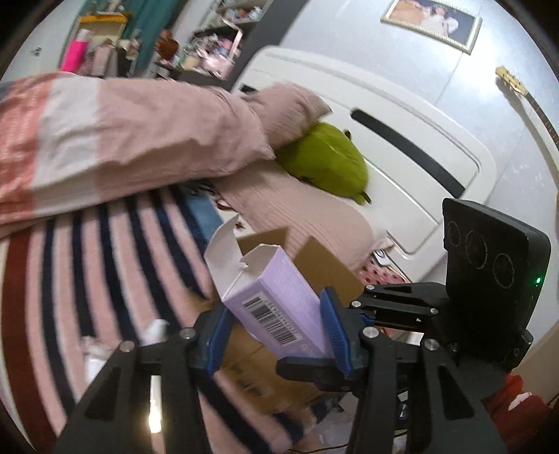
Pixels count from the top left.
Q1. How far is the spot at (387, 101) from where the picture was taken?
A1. 64.1 cm

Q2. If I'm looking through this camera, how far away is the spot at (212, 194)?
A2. 57.5 cm

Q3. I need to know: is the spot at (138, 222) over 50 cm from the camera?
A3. no

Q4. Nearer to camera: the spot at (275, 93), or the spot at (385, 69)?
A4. the spot at (275, 93)

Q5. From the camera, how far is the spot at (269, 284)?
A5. 9.4 cm

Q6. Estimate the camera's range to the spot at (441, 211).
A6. 57.5 cm

